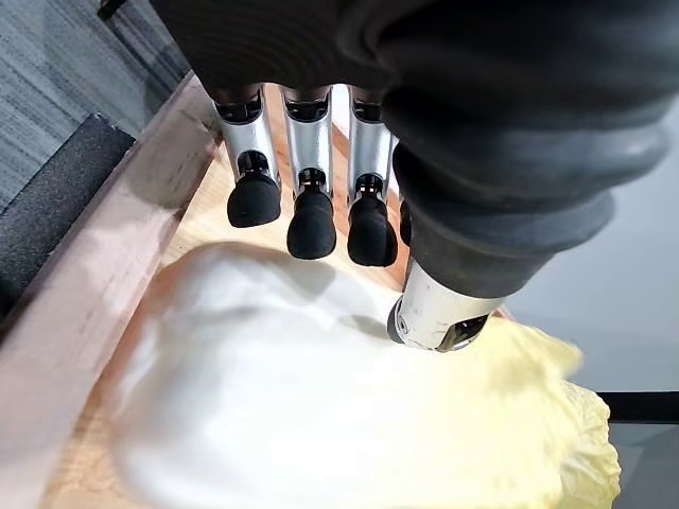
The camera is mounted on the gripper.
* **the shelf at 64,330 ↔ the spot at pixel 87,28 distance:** 93.4 cm.
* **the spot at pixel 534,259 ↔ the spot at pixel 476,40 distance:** 4.5 cm.
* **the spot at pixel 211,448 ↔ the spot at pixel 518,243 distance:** 11.9 cm.
